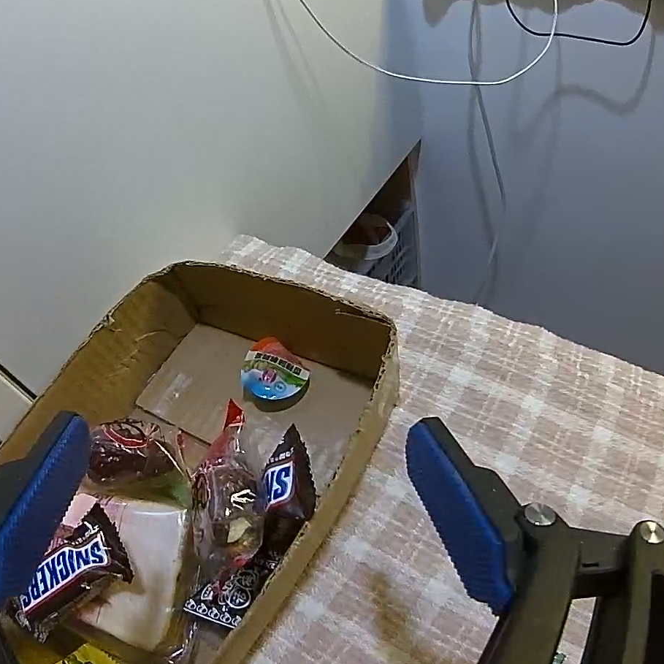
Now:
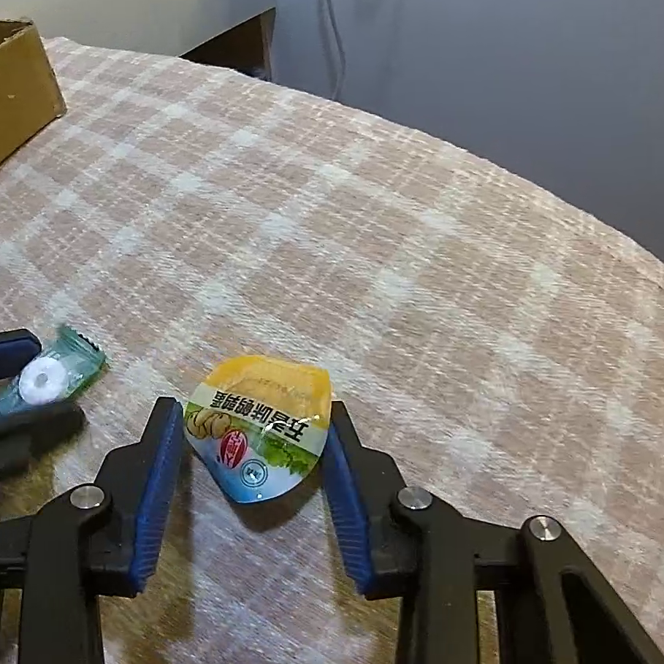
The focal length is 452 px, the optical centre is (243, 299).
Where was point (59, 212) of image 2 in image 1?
hidden
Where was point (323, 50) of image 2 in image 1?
[474, 181]
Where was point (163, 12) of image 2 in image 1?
[344, 174]
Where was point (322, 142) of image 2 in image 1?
[654, 428]
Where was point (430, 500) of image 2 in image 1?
on the gripper
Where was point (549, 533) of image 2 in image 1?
on the gripper
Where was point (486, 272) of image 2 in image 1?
out of view
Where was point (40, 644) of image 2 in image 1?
on the gripper
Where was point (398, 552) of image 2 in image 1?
on the gripper
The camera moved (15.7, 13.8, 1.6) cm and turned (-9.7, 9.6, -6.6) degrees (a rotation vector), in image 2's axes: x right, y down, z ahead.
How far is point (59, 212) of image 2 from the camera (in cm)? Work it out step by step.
Same point in image 1: hidden, so can't triangulate
Estimated depth ≈ 19.5 cm
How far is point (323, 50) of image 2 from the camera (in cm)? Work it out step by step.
Same point in image 1: (474, 181)
Lens distortion: too large to triangulate
Estimated depth ≈ 63.2 cm
